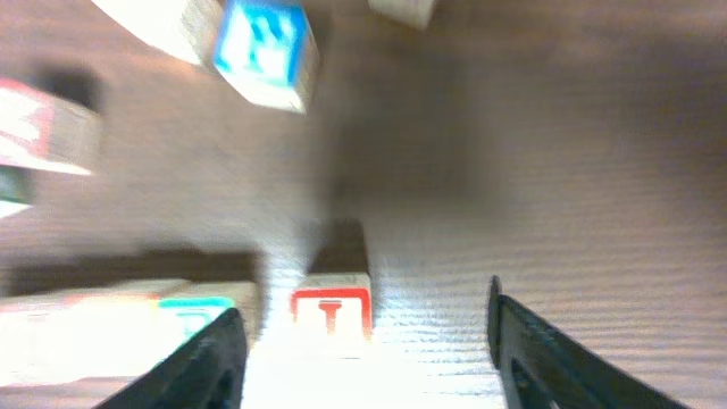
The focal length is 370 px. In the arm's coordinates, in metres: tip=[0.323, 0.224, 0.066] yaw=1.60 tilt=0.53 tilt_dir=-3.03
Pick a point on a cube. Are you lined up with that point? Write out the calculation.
Cube: at (49, 126)
Spot straight below the gripper: (365, 307)
Offset right in the image ≈ -0.127 m
Offset up in the image ≈ 0.070 m
Image right, in the arm's axes = (cos(yaw), sin(yaw)) = (cos(1.60), sin(1.60)) = (-0.029, 1.000)
Image up, in the arm's axes = (-sin(yaw), cos(yaw)) = (-1.000, -0.029)
Move = offset right × image right + offset up × image up = -0.127 × (-0.029, 1.000) + 0.070 × (-1.000, -0.029) = (-0.066, -0.129) m
New position = tip + move = (0.323, 0.224) + (-0.066, -0.129) = (0.257, 0.095) m
Distance to move = √((-0.066)² + (-0.129)²) = 0.145 m
Lined up (within 0.02 m)? 0.145 ≥ 0.02, so no
